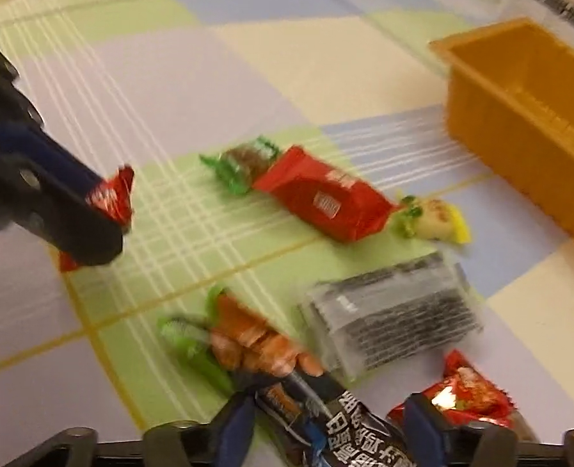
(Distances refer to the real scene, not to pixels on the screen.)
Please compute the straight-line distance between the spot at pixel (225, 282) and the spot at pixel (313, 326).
Straight line: 1.7 inches.

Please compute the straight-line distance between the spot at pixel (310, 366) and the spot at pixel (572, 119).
Straight line: 15.0 inches.

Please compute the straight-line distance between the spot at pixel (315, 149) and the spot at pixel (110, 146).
Straight line: 4.5 inches.

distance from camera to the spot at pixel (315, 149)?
About 10.8 inches from the camera.

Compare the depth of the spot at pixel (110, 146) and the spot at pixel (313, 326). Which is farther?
Looks like the spot at pixel (110, 146).

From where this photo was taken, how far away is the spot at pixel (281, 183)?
Roughly 8.7 inches.

